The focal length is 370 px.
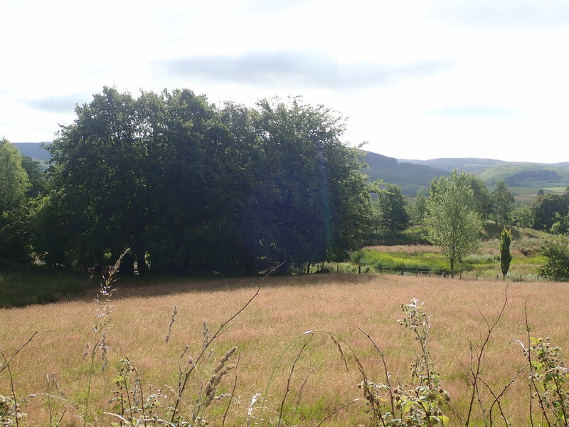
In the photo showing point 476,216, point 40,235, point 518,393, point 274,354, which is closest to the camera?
point 518,393

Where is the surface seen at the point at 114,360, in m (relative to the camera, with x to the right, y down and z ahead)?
(-3.57, 3.08, 7.73)

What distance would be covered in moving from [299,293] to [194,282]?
10561 millimetres

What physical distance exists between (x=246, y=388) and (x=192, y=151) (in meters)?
23.6

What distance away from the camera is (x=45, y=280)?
77.9ft

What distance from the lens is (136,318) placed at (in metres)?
12.4

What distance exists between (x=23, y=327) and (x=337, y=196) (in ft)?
76.8

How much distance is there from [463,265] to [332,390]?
4260 cm

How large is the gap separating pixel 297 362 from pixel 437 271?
34052 mm

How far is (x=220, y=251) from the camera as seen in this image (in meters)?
29.1

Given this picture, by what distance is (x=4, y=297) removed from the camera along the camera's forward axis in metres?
20.0

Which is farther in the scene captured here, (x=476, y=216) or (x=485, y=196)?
(x=485, y=196)

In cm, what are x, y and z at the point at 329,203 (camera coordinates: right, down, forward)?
(370, -79, 3020)

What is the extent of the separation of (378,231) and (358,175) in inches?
1825

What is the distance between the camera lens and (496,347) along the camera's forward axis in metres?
8.68

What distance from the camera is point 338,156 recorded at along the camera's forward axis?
31.7 metres

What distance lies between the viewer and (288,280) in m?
25.3

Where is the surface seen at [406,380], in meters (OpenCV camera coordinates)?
(2.09, 2.86, 6.33)

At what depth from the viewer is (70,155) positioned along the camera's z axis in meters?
27.0

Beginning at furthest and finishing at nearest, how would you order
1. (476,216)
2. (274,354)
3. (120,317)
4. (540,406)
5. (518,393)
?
1. (476,216)
2. (120,317)
3. (274,354)
4. (518,393)
5. (540,406)

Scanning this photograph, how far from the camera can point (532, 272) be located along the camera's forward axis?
39.3 meters

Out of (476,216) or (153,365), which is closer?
(153,365)

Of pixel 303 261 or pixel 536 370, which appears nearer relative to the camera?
pixel 536 370
